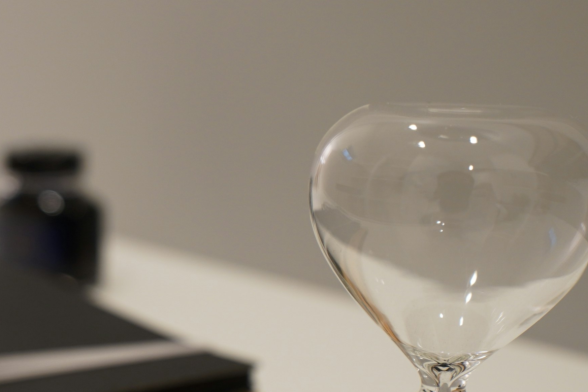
Input: From where this photo was taken, how far away is the dark glass bottle seen at column 49, row 216 in millimeters? Return JSON.
Output: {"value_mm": 692}
